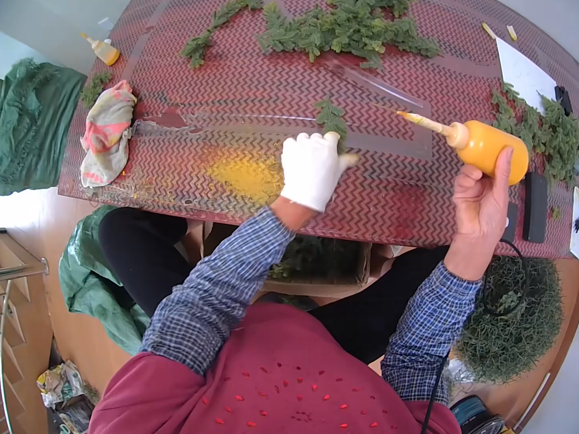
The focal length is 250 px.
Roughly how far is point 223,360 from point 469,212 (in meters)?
0.34

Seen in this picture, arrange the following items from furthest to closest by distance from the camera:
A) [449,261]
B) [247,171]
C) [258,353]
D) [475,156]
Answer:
[247,171] → [258,353] → [449,261] → [475,156]

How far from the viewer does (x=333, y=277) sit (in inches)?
24.98

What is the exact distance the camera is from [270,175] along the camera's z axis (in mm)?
425

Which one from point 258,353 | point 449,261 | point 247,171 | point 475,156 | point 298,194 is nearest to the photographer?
point 475,156

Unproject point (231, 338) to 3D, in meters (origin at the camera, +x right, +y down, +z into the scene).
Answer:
(-0.084, 0.175, 0.314)

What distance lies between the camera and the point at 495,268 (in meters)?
0.66

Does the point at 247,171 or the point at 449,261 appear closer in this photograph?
the point at 449,261

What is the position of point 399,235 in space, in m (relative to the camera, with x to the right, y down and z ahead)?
(0.192, 0.033, 0.396)

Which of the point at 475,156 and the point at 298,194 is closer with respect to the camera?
the point at 475,156

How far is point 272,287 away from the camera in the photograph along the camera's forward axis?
25.55 inches

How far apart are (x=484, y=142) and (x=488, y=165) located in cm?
2.9

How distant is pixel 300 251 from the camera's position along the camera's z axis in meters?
0.64

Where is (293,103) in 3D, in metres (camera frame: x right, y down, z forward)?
(0.007, -0.213, 0.424)

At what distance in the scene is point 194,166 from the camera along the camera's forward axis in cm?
44.6

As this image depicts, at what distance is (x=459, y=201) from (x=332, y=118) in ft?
0.83

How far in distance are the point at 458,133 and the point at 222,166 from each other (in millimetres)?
385

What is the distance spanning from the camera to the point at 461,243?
0.773ft

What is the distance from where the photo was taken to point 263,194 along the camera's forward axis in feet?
1.40

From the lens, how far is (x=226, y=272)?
12.03 inches

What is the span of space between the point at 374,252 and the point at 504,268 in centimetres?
55.1

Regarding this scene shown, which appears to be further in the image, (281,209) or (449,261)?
(281,209)

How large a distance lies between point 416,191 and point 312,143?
8.23 inches
